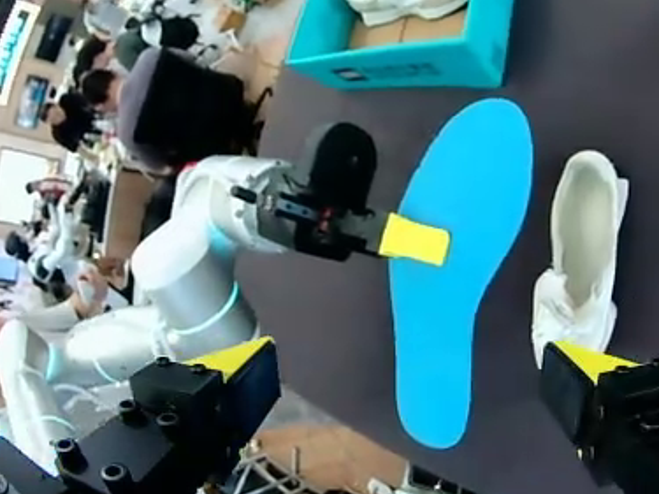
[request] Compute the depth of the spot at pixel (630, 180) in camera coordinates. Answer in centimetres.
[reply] 35.3cm
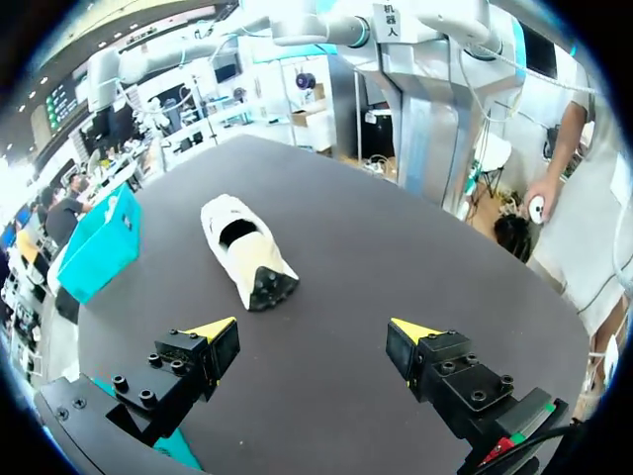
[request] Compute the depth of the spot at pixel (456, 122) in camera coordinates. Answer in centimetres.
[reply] 47.9cm
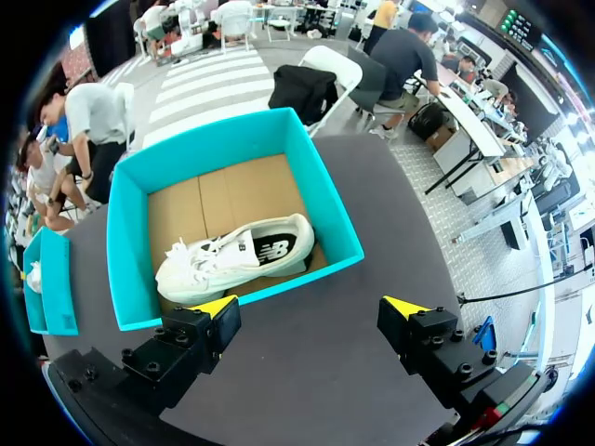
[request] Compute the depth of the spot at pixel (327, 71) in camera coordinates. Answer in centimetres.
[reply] 81.6cm
